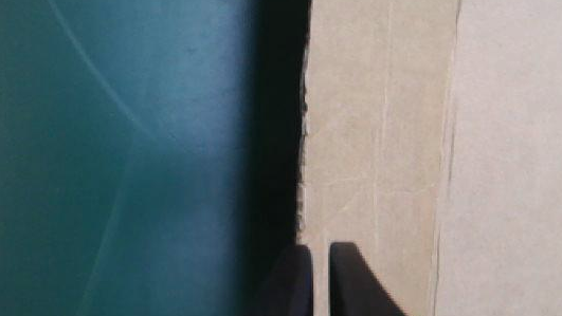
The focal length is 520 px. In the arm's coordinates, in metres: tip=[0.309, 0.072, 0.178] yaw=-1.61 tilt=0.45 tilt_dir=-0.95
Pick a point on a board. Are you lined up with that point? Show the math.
Board: pixel (383, 129)
Spot straight below the gripper: (230, 203)
Gap right in the image ≈ 0.068 m
Gap up in the image ≈ 0.028 m
Image right, in the arm's axes = (cos(yaw), sin(yaw)) = (cos(-1.61), sin(-1.61)) = (-0.039, -0.999)
Image up, in the arm's axes = (-sin(yaw), cos(yaw)) = (0.999, -0.039)
Move = gap right * image right + gap up * image up = 0.068 * (-0.039, -0.999) + 0.028 * (0.999, -0.039) = (0.025, -0.069) m
Target = tip + move = (0.309, 0.072) + (0.025, -0.069) = (0.334, 0.003) m
Length of the move = sqrt(0.025^2 + (-0.069)^2) = 0.073 m
Lined up (within 0.02 m)? 0.073 >= 0.02, so no
